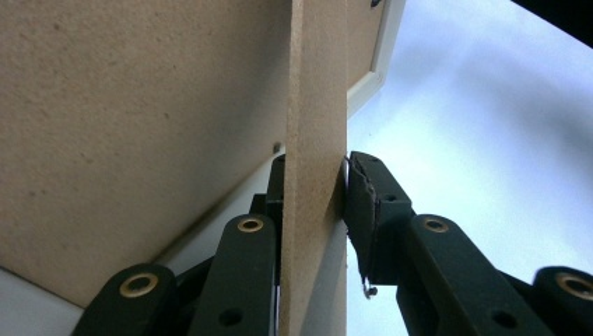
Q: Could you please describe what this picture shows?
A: A black gripper with brass-coloured rings at its joints holds the edge of a thin brown fibreboard strip, with a larger brown panel on the left and a pale, bluish-white surface on the right.
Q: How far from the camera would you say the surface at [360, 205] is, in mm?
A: 86 millimetres
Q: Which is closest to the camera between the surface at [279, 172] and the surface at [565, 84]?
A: the surface at [279, 172]
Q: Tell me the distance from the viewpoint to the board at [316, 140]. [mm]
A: 83 millimetres
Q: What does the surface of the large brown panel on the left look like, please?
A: It is brown and flecked with small darker specks.
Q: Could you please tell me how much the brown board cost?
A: I can't tell its price from the photo.
